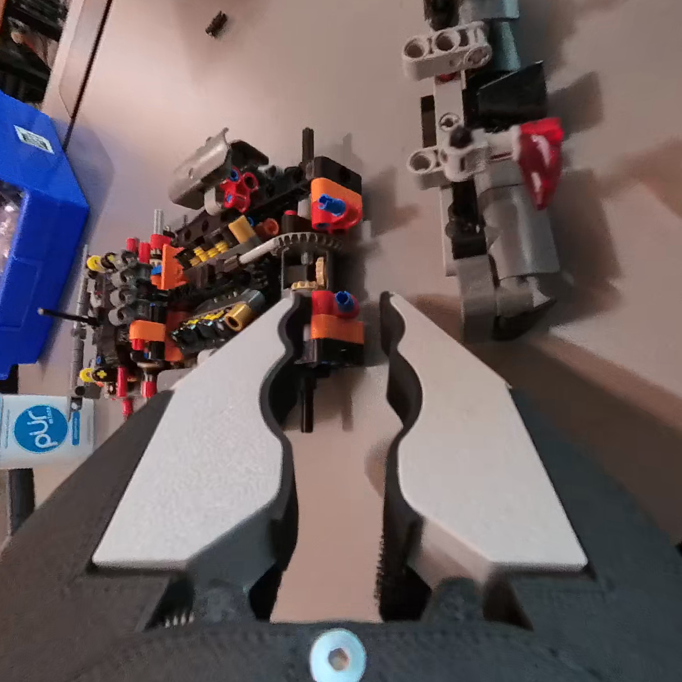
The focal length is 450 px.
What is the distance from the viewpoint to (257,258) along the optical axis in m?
0.171

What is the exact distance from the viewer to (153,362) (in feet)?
0.668

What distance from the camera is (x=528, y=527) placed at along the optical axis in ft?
0.218

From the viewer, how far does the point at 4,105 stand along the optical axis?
1.627ft

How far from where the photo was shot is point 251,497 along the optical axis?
0.071 meters

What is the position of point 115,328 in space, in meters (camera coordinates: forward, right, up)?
(0.228, -0.114, 0.006)

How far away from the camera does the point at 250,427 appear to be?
0.276ft

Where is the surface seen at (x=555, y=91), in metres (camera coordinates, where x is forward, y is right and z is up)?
(0.130, 0.061, 0.071)

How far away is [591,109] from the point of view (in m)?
0.122

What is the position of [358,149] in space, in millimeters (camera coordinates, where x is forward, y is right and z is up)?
(183, 7, 76)

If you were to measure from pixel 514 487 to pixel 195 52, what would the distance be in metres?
0.331

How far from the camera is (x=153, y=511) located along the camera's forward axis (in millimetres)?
69

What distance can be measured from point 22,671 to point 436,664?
47 mm

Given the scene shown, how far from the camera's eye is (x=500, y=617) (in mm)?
61
